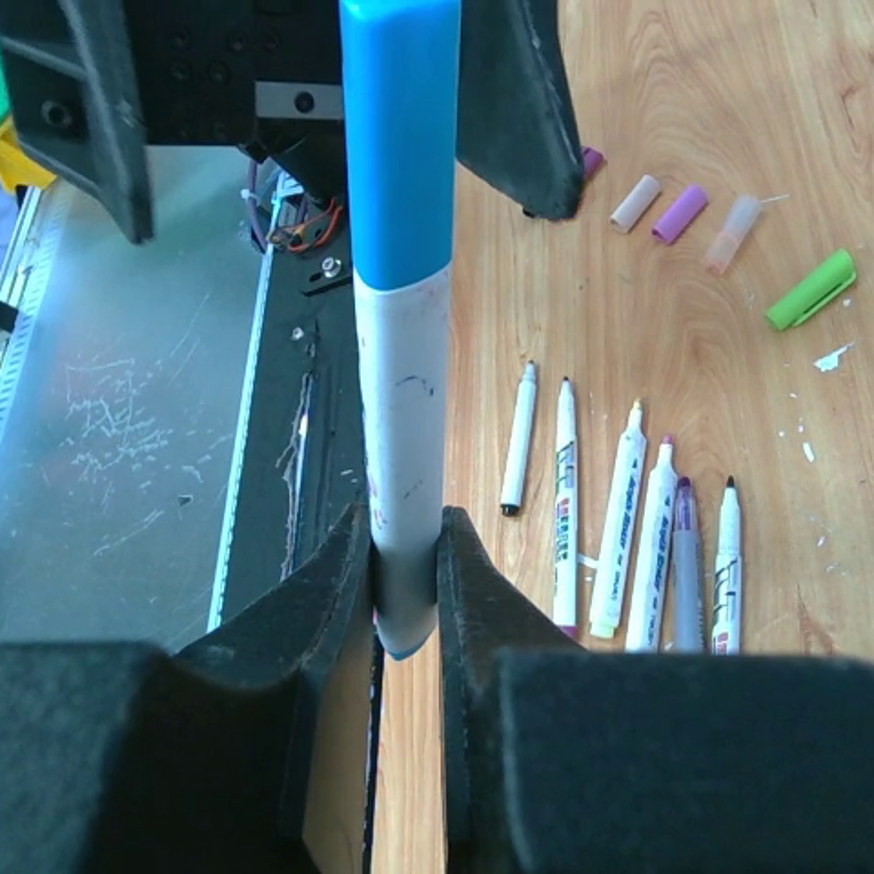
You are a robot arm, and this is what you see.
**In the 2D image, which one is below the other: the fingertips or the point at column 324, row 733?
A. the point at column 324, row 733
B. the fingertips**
A. the point at column 324, row 733

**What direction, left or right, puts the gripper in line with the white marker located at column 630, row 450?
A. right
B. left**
A. right

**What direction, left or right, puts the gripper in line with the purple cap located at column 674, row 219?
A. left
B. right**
B. right

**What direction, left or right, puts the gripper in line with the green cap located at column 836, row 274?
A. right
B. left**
A. right

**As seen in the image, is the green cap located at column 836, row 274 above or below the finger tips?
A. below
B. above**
B. above

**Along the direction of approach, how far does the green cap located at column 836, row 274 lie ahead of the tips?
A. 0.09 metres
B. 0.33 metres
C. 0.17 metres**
C. 0.17 metres

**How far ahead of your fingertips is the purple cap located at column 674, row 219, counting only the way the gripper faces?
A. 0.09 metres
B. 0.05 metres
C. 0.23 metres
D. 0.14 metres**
C. 0.23 metres

